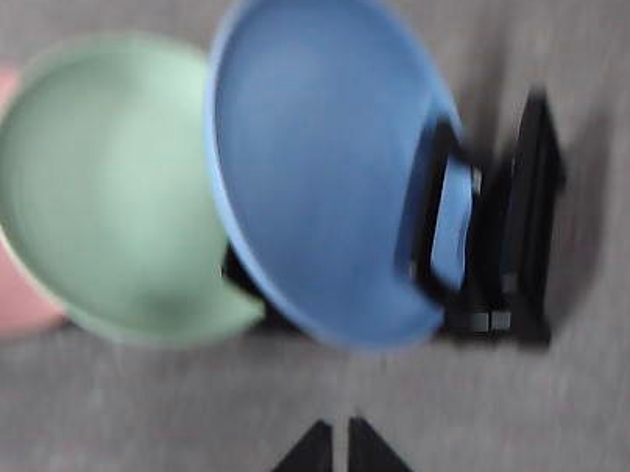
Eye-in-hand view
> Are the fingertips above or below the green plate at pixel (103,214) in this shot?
The fingertips appear below the green plate at pixel (103,214) in the shot.
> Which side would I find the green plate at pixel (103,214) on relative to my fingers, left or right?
Confirmed: left.
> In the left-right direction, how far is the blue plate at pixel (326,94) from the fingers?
6 millimetres to the left to line up with the blue plate at pixel (326,94).
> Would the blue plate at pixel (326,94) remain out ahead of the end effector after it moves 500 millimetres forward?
no
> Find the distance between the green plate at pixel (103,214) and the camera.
It's 432 millimetres away.
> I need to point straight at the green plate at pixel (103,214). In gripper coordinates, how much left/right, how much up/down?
Aligning the claw with the green plate at pixel (103,214) in the gripper's frame takes 143 millimetres to the left and 49 millimetres down.
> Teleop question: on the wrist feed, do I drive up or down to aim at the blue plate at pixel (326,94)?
Looks like up.
